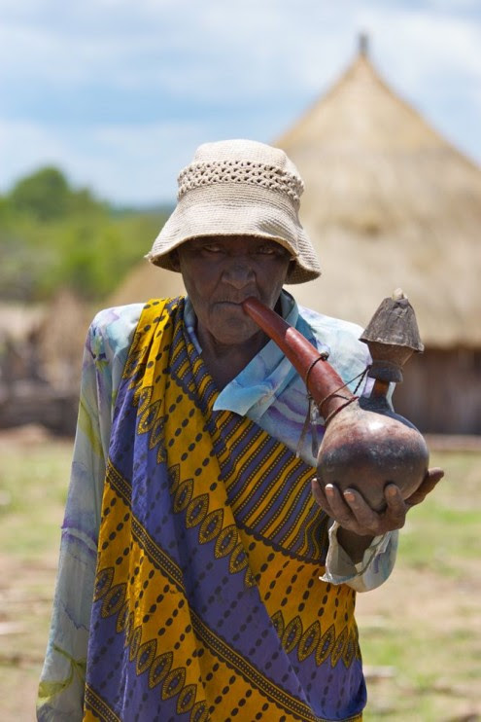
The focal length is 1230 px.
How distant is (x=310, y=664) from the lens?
8.11ft

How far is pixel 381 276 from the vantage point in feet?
55.2

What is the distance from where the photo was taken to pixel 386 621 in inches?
248

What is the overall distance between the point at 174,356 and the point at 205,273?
8.3 inches

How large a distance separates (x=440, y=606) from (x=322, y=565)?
4.43 m

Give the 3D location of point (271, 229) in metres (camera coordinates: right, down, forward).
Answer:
(0.06, -0.25, 2.31)

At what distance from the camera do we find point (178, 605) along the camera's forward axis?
236 centimetres

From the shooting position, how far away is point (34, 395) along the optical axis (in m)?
16.2

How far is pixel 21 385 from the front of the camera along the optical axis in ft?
61.2

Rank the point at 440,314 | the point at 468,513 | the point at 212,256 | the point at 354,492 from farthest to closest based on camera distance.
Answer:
the point at 440,314 → the point at 468,513 → the point at 212,256 → the point at 354,492

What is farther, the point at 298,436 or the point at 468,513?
the point at 468,513

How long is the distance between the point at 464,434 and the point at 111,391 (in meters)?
14.2

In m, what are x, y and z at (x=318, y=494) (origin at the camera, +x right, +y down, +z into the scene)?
(0.13, 0.22, 2.07)

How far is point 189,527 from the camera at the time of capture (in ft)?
7.87

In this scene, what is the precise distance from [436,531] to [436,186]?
33.0ft

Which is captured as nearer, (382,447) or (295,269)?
(382,447)

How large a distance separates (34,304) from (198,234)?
47983 millimetres

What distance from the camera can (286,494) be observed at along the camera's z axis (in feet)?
7.95

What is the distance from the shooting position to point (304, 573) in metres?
2.45

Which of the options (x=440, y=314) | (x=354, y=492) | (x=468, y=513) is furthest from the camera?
(x=440, y=314)

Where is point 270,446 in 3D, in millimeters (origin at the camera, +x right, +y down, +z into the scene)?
(59, 168, 2428)

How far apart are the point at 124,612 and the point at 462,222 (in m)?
16.1

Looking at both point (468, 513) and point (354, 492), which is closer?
point (354, 492)
